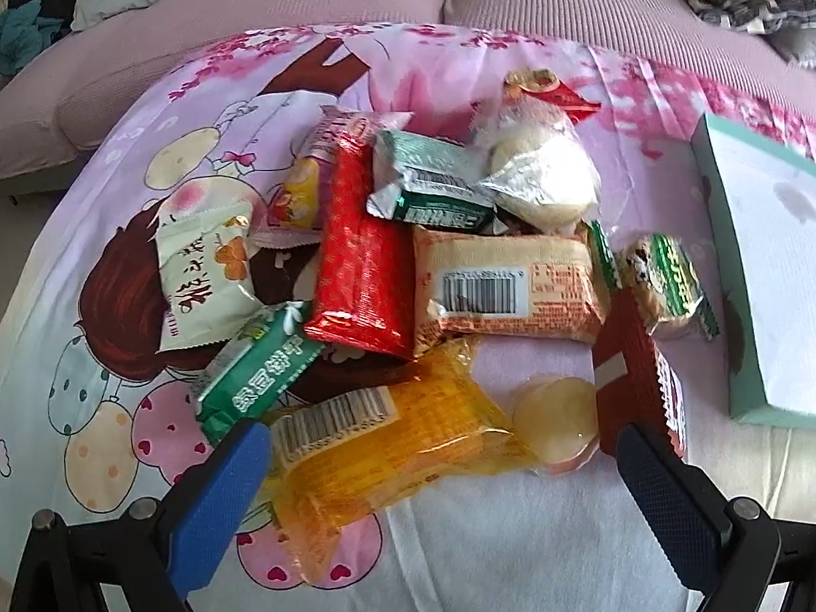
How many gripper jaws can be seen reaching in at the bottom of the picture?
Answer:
There are two gripper jaws.
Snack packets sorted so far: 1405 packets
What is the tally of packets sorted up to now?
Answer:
So far, 1405 packets have been sorted.
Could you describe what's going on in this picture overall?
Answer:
A pile of individually wrapped snacks in various colours is spread over a cloth printed with a cartoon girl, balloons and pink blossoms. Part of a pale green-edged box sits on the right, and the dark jaws of a gripper reach in from the bottom. Pink ribbed upholstery or bedding is visible in the background.
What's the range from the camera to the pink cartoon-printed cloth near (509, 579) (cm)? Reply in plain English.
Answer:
Somewhere near 14.3 cm.
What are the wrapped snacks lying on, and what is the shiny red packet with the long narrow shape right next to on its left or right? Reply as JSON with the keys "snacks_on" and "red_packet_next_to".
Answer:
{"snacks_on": "cartoon-printed cloth", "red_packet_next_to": "tan packet with a barcode"}
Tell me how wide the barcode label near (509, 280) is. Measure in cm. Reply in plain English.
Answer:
Something like 2.0 cm.
